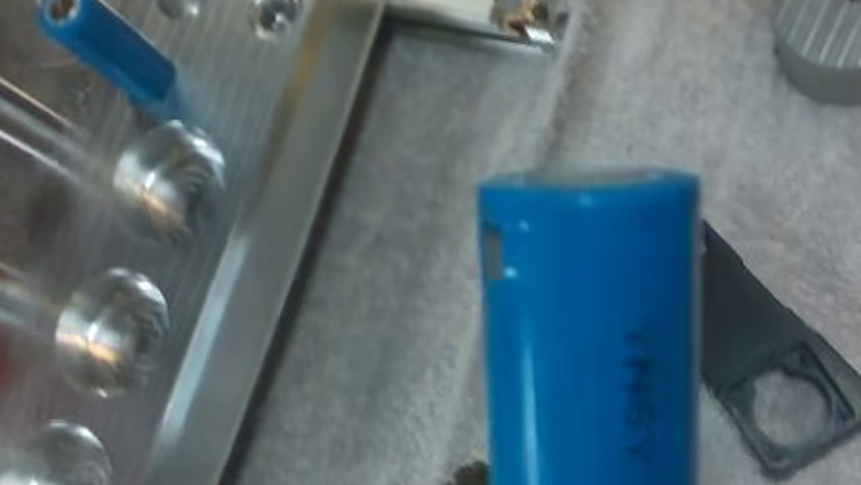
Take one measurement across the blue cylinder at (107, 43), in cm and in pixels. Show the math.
True span ≈ 1.7 cm
Edge pixels: (90, 64), (126, 22)
Span in pixels = √((126 − 90)² + (64 − 22)²) = 55 px
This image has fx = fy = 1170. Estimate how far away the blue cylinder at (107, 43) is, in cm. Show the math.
Depth = focal length × true span / span in pixels = 1170 × 1.7 / 55 = 36.2 cm
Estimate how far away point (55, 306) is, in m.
0.375
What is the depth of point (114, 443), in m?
0.360
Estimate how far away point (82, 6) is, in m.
0.338
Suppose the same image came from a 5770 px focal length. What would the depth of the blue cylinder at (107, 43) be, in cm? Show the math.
Depth = focal length × true span / span in pixels = 5770 × 1.7 / 55 = 178.3 cm
